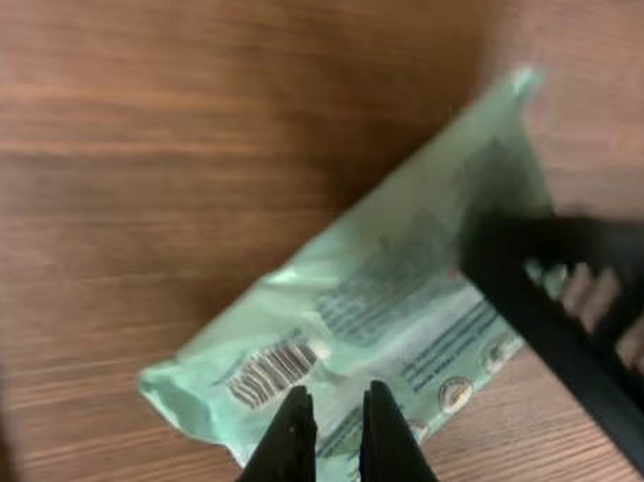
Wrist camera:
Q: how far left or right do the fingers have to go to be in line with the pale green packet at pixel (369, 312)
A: right: 0.9 centimeters
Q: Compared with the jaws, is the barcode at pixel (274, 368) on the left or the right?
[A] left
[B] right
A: A
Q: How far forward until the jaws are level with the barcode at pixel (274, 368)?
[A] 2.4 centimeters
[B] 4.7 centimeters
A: A
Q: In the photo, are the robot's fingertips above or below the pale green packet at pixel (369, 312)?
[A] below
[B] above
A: A
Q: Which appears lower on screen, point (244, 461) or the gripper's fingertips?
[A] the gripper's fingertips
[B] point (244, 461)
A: B
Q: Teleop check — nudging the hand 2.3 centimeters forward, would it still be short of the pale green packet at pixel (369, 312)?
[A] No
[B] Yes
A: B
